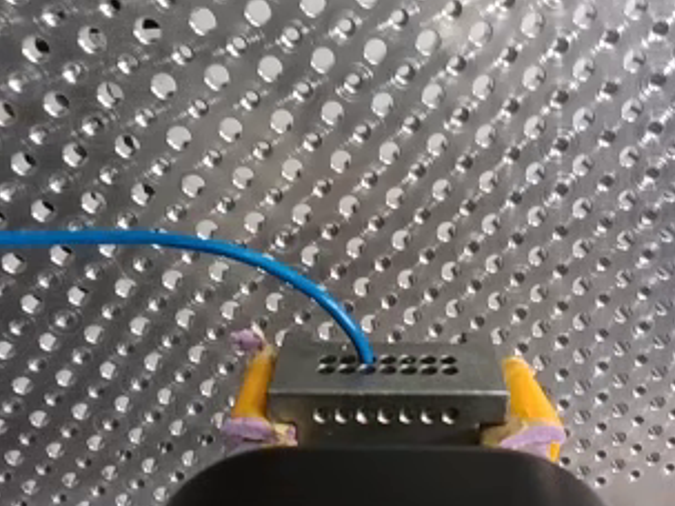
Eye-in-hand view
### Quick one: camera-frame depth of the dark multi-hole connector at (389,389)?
About 13.5 cm from the camera.

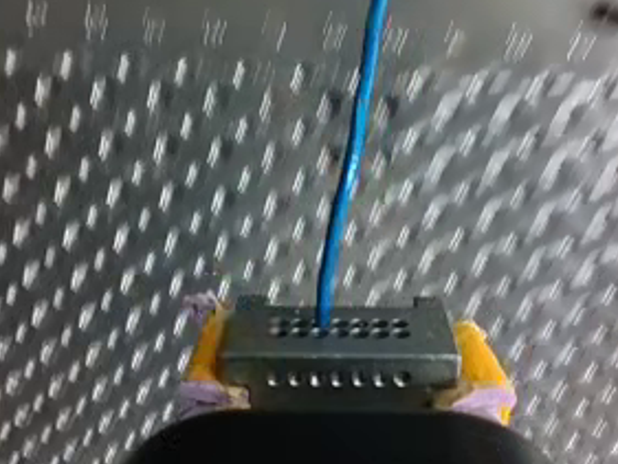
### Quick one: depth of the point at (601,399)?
About 27.4 cm from the camera.

